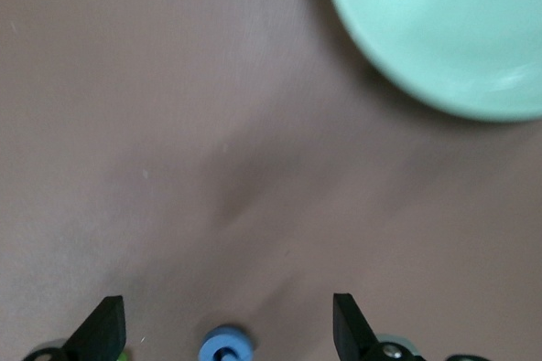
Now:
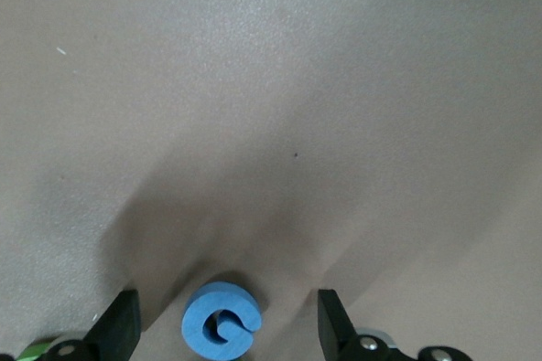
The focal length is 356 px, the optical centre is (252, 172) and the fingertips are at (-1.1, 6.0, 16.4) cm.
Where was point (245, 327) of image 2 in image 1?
[241, 360]
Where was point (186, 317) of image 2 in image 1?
[202, 348]
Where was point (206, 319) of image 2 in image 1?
[215, 352]
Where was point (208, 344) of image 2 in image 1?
out of view
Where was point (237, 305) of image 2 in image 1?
[237, 345]
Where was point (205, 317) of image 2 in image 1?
[215, 350]
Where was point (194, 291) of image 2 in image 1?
[210, 331]
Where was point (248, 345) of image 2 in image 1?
out of view
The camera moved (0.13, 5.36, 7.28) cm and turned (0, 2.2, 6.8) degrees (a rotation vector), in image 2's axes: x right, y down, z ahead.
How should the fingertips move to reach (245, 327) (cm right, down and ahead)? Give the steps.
In image 1: (241, 360)
Lens distortion: small
With the camera's turn undone = (241, 360) rotated by (0, -2.2, -6.8) degrees = (250, 361)
Shift in y = 361 - 327 = 34 px
Pixels from centre = 361 - 172 = 189 px
Depth = (focal length * move down - pixels from centre * move ahead) / shift = (356 * 5.36 - 189 * 7.28) / 34 = (1908.16 - 1375.92) / 34 = 532.24 / 34 = 15.7 cm
Right of the camera = (x - centre x) * depth / focal length = (245 - 252) * 15.7 / 356 = -0.3 cm
Down from the camera = (y - centre y) * depth / focal length = (327 - 172) * 15.7 / 356 = 6.8 cm
From the fingertips = (right, down, depth) - fingertips = (-0.3, 6.8, 15.7) - (-1.1, 6.0, 16.4) = (0.8, 0.8, -0.7) cm
Is that point where the fingertips would close? yes
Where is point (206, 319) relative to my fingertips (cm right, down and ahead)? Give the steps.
In image 1: (215, 352)
Lens distortion: small
With the camera's turn undone = (215, 352) rotated by (0, -2.2, -6.8) degrees = (223, 357)
Shift in y = 357 - 319 = 38 px
Pixels from centre = 357 - 172 = 185 px
Depth = (focal length * move down - pixels from centre * move ahead) / shift = (356 * 5.36 - 185 * 7.28) / 38 = (1908.16 - 1346.8) / 38 = 561.36 / 38 = 14.8 cm
Right of the camera = (x - centre x) * depth / focal length = (206 - 252) * 14.8 / 356 = -1.9 cm
Down from the camera = (y - centre y) * depth / focal length = (319 - 172) * 14.8 / 356 = 6.1 cm
From the fingertips = (right, down, depth) - fingertips = (-1.9, 6.1, 14.8) - (-1.1, 6.0, 16.4) = (-0.8, 0.1, -1.6) cm
Is that point where the fingertips would close? yes
